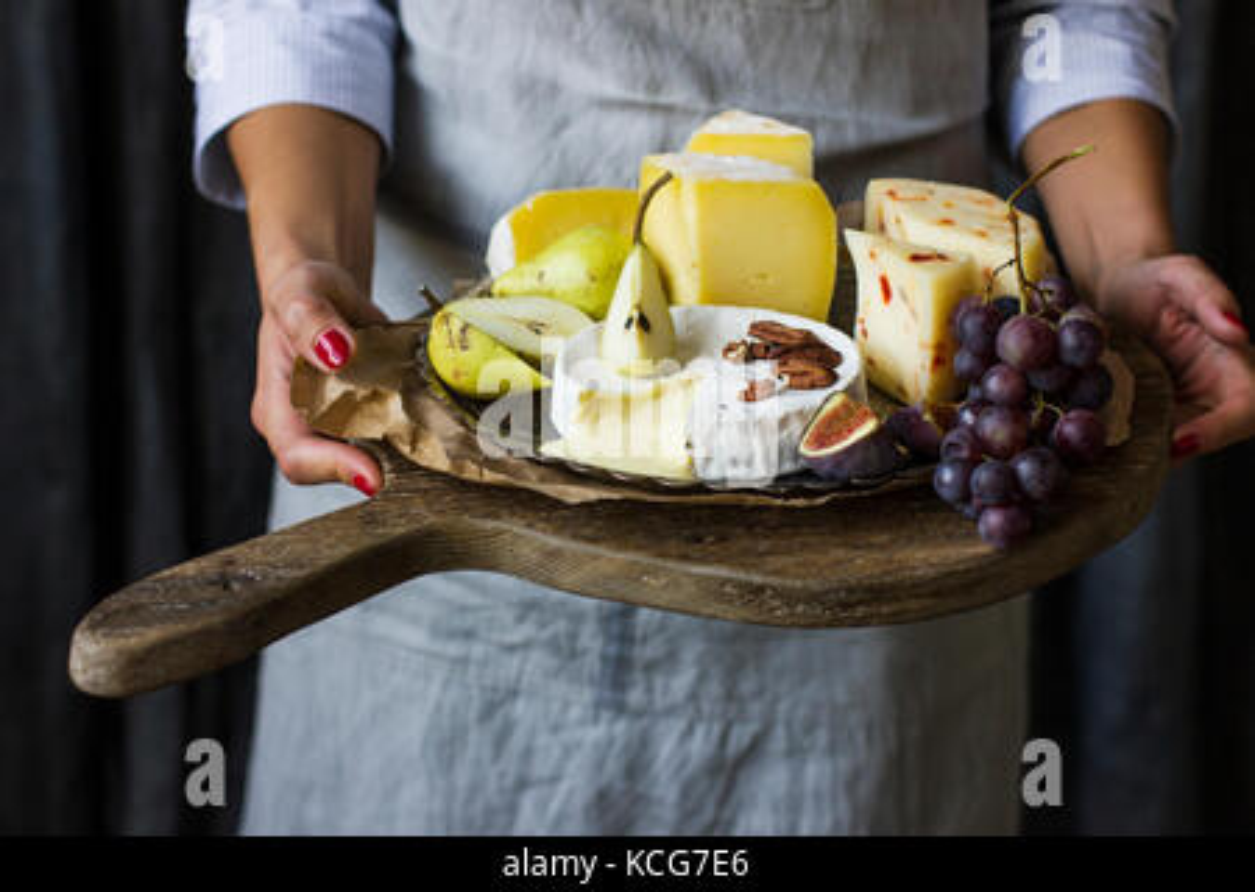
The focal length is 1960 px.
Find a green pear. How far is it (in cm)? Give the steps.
Position in the image: (640, 310)
Edges: (634, 374), (659, 179)
Span in the image = √((659 − 634)² + (374 − 179)²) = 197 px
Actual span ≈ 7.2 cm
Distance from the camera = focal length × actual span ÷ span in the image = 1960 × 7.2 ÷ 197 = 71.6 cm
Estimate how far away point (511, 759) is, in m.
0.921
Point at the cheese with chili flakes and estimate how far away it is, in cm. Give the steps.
Position in the image: (957, 227)
Edges: (868, 190), (1050, 263)
Span in the image = √((1050 − 868)² + (263 − 190)²) = 196 px
Actual span ≈ 7.9 cm
Distance from the camera = focal length × actual span ÷ span in the image = 1960 × 7.9 ÷ 196 = 79.0 cm
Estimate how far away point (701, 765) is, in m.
0.912
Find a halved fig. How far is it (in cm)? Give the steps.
Position in the image: (849, 441)
Edges: (807, 427), (902, 461)
Span in the image = √((902 − 807)² + (461 − 427)²) = 101 px
Actual span ≈ 3.5 cm
Distance from the camera = focal length × actual span ÷ span in the image = 1960 × 3.5 ÷ 101 = 67.9 cm
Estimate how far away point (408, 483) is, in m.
0.704
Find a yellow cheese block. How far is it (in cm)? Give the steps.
Position in the image: (740, 232)
Edges: (642, 188), (835, 274)
Span in the image = √((835 − 642)² + (274 − 188)²) = 211 px
Actual span ≈ 8.4 cm
Distance from the camera = focal length × actual span ÷ span in the image = 1960 × 8.4 ÷ 211 = 78.0 cm
